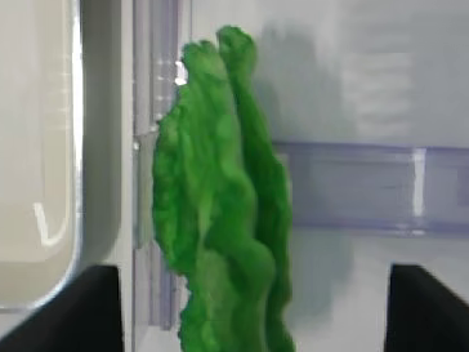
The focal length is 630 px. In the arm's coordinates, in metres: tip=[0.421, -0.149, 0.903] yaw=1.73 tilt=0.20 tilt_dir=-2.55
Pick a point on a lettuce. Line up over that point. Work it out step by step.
Lettuce: pixel (226, 313)
Spot straight below the gripper: (263, 251)
Offset right in the picture ≈ -0.008 m
Offset up in the picture ≈ -0.014 m
Picture right, in the arm's axes = (cos(yaw), sin(yaw)) = (cos(1.73), sin(1.73)) = (-0.159, 0.987)
Picture up, in the arm's axes = (-sin(yaw), cos(yaw)) = (-0.987, -0.159)
Move = offset right × picture right + offset up × picture up = -0.008 × (-0.159, 0.987) + (-0.014) × (-0.987, -0.159) = (0.015, -0.006) m
Target = tip + move = (0.421, -0.149) + (0.015, -0.006) = (0.436, -0.155) m
Distance to move = √(0.015² + (-0.006)²) = 0.016 m
Already lined up (within 0.02 m)? 0.016 < 0.02, so yes
